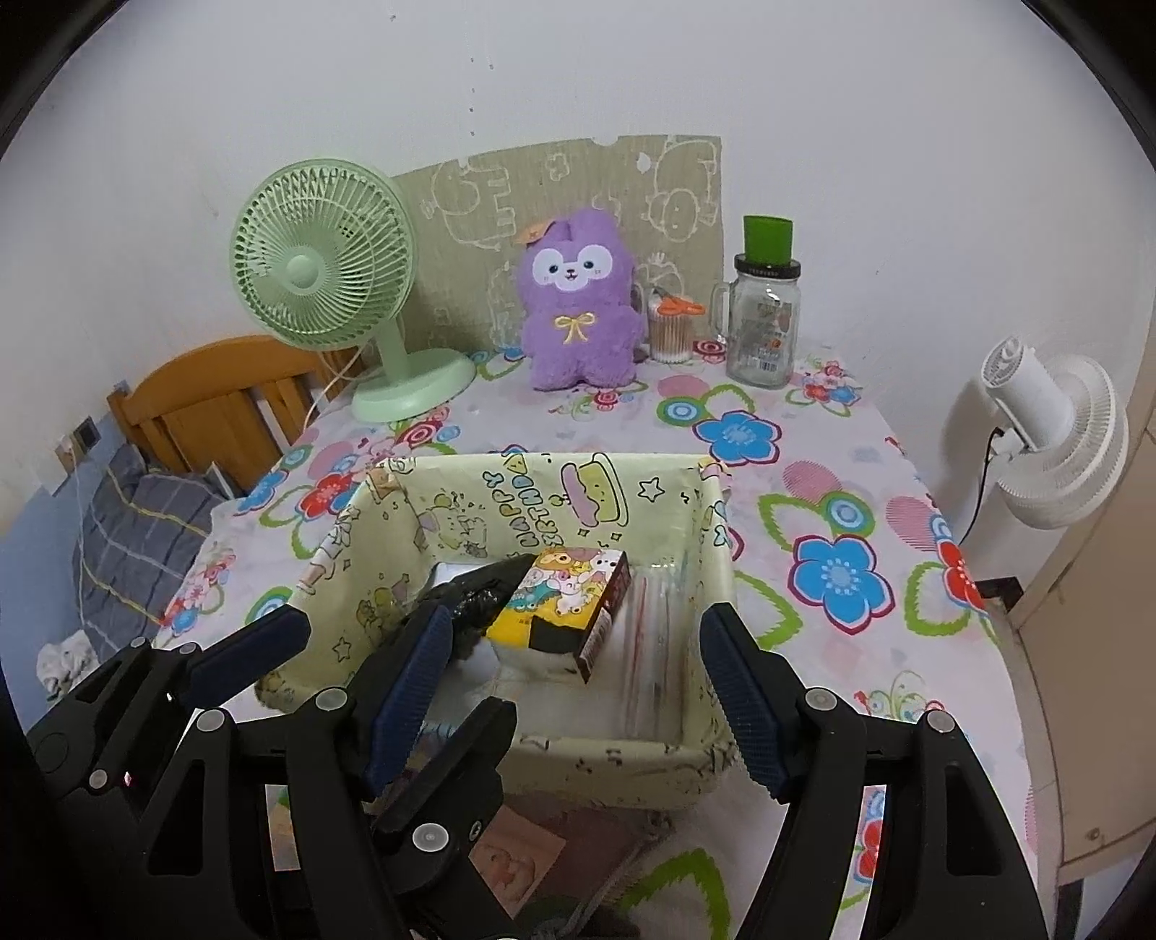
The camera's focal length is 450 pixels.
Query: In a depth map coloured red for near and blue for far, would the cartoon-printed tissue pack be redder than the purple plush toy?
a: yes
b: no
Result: a
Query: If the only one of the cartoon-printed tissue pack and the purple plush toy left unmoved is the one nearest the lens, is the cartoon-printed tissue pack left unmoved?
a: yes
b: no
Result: a
